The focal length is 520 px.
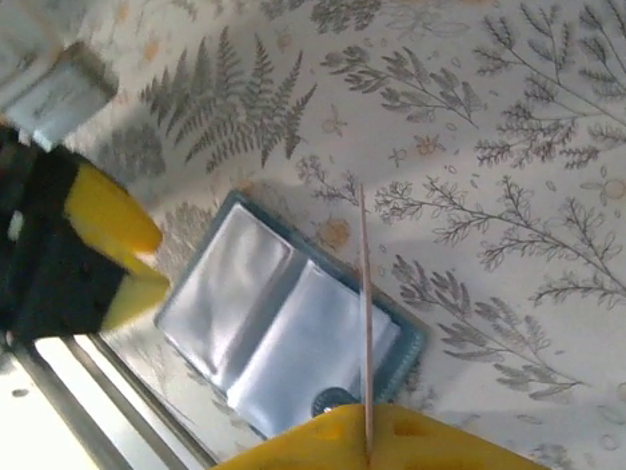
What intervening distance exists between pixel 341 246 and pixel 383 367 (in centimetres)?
7.2

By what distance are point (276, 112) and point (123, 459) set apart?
246mm

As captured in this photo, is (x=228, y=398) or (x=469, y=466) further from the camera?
(x=228, y=398)

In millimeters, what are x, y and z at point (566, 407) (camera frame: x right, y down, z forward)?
(112, 77, 220)

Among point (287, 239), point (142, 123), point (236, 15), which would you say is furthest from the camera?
point (142, 123)

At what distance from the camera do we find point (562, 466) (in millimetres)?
217

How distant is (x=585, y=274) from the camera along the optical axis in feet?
0.738

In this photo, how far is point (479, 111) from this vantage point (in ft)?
0.866

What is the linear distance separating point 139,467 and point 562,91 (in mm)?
334

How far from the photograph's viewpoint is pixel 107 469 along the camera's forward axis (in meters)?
0.355

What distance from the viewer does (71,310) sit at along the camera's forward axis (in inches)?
9.70

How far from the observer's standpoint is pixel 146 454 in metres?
0.340

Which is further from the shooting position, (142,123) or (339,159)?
(142,123)

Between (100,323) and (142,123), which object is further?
(142,123)

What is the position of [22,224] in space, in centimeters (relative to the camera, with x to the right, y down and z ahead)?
(-12.7, -0.4, 24.0)

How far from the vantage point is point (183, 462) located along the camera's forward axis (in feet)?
1.064

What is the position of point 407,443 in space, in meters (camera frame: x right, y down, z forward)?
(0.014, 0.030, 0.074)

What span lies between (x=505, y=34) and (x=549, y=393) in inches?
7.13

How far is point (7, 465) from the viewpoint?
40.9 centimetres

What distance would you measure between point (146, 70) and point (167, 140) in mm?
68

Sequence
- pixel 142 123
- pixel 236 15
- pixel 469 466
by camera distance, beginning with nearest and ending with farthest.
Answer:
pixel 469 466
pixel 236 15
pixel 142 123

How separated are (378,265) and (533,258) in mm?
80

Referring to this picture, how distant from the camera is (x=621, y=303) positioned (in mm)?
216
